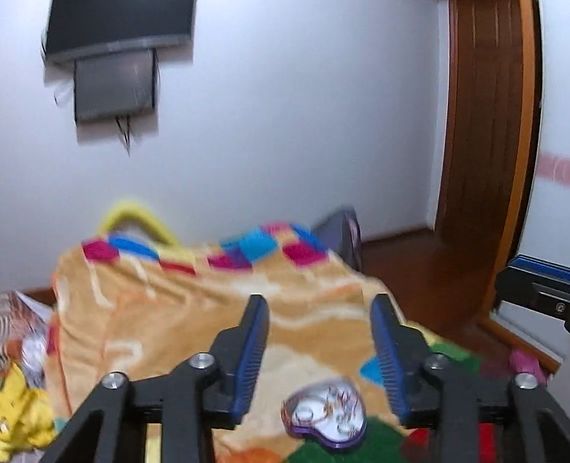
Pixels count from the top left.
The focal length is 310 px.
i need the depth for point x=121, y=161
about 1.28 m
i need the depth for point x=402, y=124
about 1.84 m
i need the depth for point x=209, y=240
about 1.60 m
